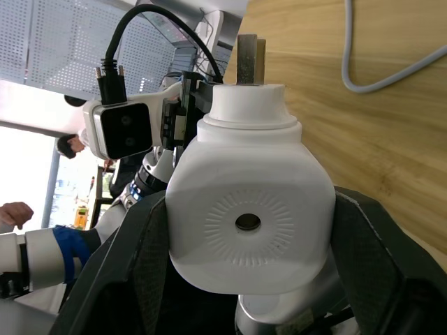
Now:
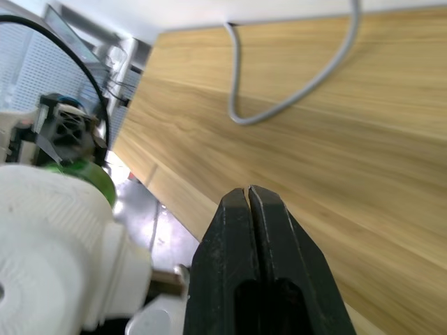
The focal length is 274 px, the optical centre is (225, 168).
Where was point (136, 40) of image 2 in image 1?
[222, 11]
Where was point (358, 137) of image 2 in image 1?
out of view
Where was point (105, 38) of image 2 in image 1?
[190, 15]
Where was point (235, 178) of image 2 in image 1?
[350, 151]
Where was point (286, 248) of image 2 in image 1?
on the gripper
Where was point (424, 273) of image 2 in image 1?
out of view
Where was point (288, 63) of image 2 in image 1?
[424, 12]
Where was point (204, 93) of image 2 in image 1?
[307, 60]
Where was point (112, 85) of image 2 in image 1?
[200, 61]
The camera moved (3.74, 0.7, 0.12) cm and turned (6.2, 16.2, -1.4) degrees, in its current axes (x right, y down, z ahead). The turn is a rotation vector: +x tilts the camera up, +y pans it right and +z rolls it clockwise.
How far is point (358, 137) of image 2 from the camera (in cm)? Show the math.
In image 1: out of view, so can't triangulate
Estimated depth ≈ 22.9 cm
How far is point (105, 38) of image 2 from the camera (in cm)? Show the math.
In image 1: (190, 15)
Lens distortion: small
Without the rotation = (190, 15) rotated by (-6.2, -16.2, 1.4) degrees = (114, 40)
Shift in x = 114 − 105 = 9 px, too small to triangulate
Estimated depth ≈ 91.0 cm
